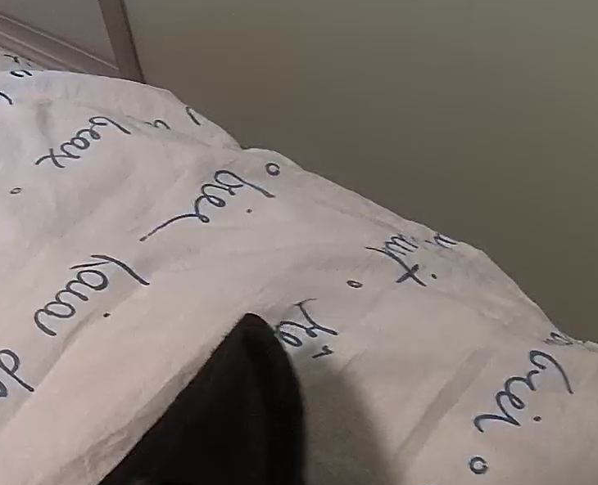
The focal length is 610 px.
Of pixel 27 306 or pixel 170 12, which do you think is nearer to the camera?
pixel 27 306

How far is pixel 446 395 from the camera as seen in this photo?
0.544 ft

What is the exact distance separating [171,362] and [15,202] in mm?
88

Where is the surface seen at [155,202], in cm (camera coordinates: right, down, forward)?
(-4.7, -1.4, 19.8)

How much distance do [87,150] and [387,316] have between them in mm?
119

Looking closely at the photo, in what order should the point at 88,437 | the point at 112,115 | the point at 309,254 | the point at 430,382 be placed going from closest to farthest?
1. the point at 88,437
2. the point at 430,382
3. the point at 309,254
4. the point at 112,115

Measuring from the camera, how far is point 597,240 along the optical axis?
1.519ft

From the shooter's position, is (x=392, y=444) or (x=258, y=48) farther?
(x=258, y=48)

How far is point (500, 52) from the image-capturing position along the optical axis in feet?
1.372

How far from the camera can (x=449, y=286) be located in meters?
0.198

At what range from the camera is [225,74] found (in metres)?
0.662

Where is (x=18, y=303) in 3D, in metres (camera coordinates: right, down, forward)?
(-0.085, 0.017, 0.172)

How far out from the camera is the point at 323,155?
0.643 m

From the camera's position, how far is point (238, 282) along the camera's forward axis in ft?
0.593

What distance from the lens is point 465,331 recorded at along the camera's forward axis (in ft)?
0.594

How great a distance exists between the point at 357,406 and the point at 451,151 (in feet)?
1.295

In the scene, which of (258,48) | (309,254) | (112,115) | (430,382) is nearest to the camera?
(430,382)

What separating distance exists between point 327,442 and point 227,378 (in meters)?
0.036

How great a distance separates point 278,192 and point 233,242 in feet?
0.107

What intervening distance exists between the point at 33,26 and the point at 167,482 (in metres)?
0.997

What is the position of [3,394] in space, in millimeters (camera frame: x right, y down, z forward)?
(-83, 41, 154)

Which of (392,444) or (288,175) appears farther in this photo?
(288,175)

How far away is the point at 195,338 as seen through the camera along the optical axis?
165 mm
